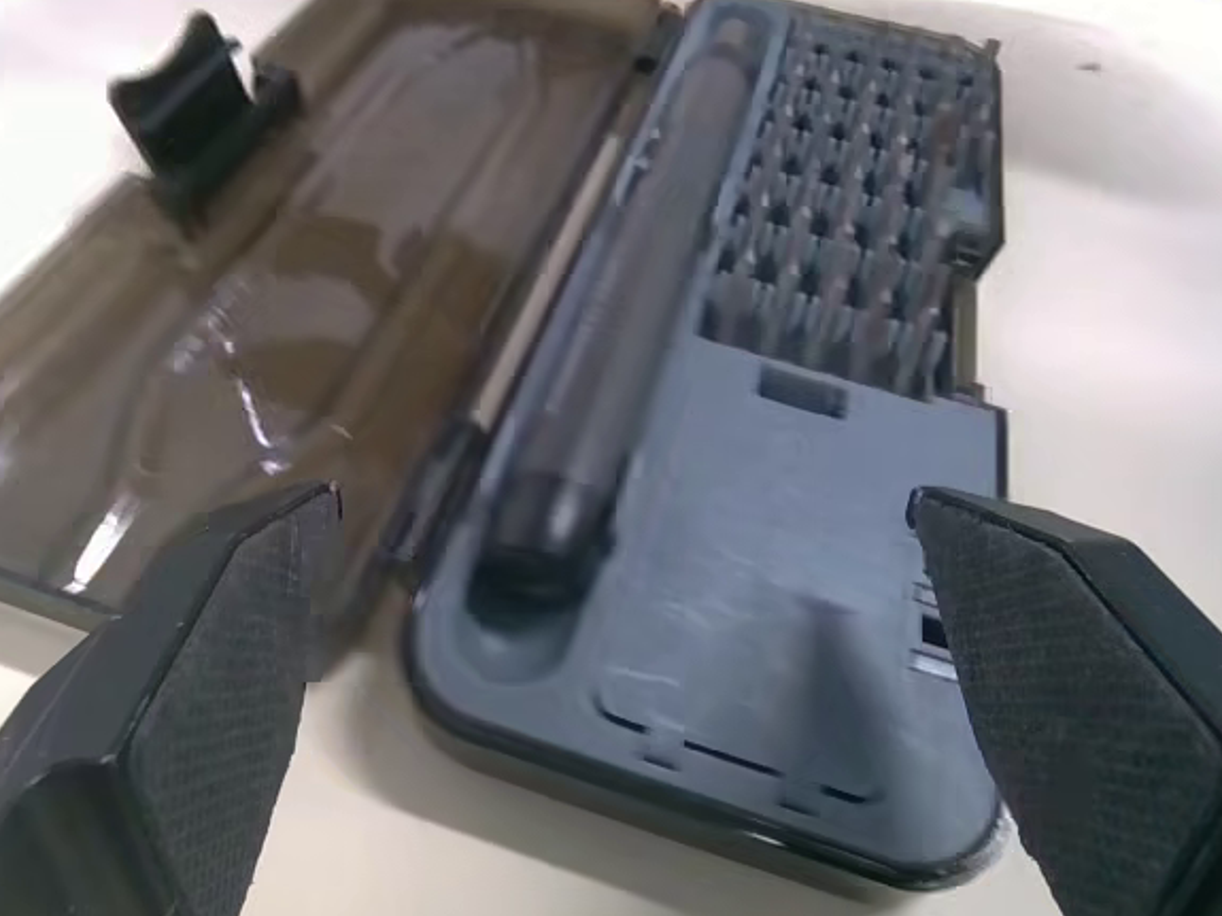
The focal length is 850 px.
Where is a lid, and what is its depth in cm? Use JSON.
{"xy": [273, 315], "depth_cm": 15.2}
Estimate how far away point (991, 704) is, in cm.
8.5
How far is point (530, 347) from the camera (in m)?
0.144
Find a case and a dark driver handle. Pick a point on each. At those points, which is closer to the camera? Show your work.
Case: pixel (508, 194), depth: about 17.8 cm
Dark driver handle: pixel (107, 825), depth: about 5.6 cm
Compare the depths: 5.6 < 17.8
Closer to the camera: dark driver handle
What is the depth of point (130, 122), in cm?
16.0
